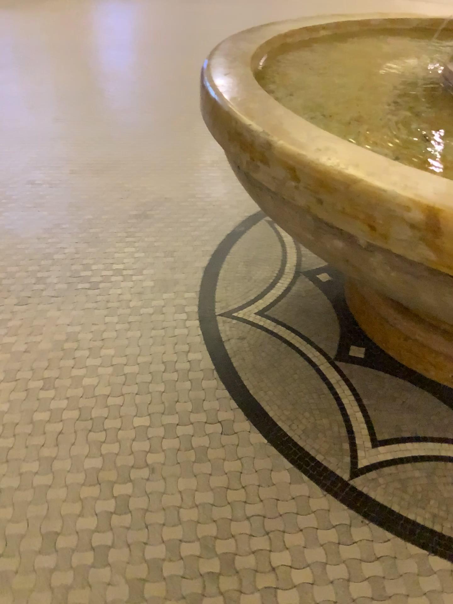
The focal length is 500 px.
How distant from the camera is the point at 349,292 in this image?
1.81 m

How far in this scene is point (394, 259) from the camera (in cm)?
87

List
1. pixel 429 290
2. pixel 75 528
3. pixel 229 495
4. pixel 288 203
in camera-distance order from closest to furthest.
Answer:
1. pixel 429 290
2. pixel 288 203
3. pixel 75 528
4. pixel 229 495

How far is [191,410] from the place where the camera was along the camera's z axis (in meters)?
1.43

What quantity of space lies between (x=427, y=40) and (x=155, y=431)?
185 centimetres

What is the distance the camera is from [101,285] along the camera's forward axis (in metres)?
1.86

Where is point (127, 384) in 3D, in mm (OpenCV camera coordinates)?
(-293, 265, 1486)

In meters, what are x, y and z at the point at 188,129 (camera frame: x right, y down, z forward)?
(-0.23, -1.04, 3.13)

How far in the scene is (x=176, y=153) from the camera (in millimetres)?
2844

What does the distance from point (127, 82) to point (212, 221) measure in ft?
7.05

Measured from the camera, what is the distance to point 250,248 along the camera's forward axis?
209 centimetres

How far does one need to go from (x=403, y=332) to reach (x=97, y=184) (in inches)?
65.6

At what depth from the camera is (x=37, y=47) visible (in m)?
4.45

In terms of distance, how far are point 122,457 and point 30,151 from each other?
6.91 ft

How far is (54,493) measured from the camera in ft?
3.98

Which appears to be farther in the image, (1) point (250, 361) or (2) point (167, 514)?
(1) point (250, 361)

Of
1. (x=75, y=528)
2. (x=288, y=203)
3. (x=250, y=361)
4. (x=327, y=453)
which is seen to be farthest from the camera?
(x=250, y=361)

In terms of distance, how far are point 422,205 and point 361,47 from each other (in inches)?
57.9

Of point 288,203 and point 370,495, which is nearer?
point 288,203

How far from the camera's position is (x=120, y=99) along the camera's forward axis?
139 inches

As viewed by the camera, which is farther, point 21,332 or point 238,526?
point 21,332

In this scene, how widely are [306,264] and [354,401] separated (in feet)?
2.31

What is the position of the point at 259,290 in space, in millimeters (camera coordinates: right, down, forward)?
(128, -20, 1871)
